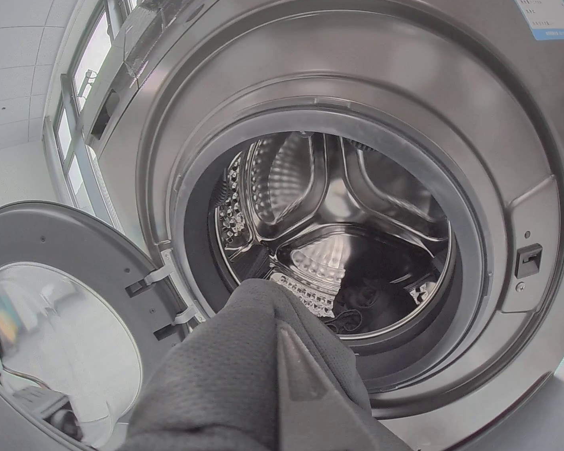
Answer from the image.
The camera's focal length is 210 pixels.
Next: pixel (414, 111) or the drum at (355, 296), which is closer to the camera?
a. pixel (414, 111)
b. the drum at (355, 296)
a. pixel (414, 111)
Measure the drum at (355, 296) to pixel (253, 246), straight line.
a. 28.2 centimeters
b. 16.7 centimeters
a. 28.2 centimeters
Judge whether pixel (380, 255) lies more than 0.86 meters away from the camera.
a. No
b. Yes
a. No
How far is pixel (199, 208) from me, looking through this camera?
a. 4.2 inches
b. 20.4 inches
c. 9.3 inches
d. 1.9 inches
c. 9.3 inches
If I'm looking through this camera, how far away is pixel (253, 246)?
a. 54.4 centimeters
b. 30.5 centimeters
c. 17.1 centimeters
a. 54.4 centimeters
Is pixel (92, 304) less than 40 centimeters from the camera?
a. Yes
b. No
a. Yes
